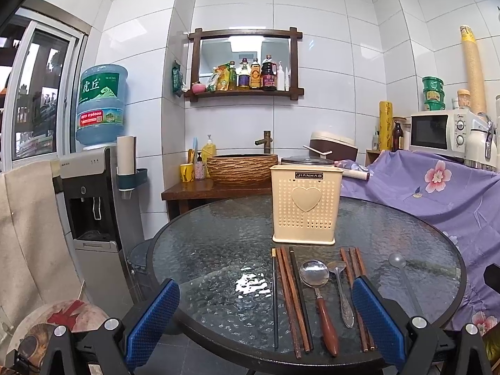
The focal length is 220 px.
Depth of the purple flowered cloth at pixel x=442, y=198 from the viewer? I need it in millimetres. Estimated at 684 millimetres.
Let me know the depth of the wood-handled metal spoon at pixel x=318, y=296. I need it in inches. Its depth is about 10.8 inches.
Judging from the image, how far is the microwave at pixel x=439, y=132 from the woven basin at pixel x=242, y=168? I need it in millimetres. It comes to 1058 millimetres.
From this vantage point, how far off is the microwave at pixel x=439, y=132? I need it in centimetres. The microwave at pixel x=439, y=132 sits about 78.8 centimetres away.
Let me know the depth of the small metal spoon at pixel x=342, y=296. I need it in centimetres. Depth: 27.4 centimetres.
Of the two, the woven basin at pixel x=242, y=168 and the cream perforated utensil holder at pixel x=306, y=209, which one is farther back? The woven basin is the farther one.
